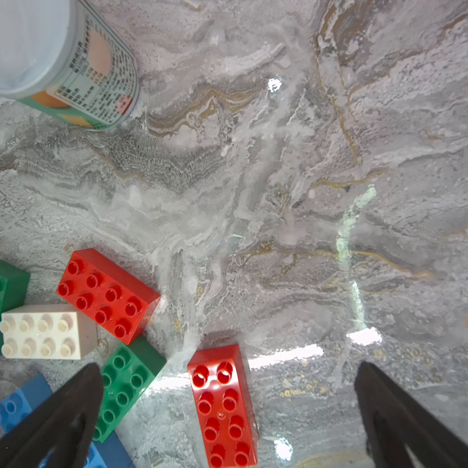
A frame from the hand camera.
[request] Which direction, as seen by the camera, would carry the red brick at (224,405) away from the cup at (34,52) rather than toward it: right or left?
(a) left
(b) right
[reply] b
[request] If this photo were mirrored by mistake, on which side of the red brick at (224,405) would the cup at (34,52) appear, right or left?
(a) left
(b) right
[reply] b
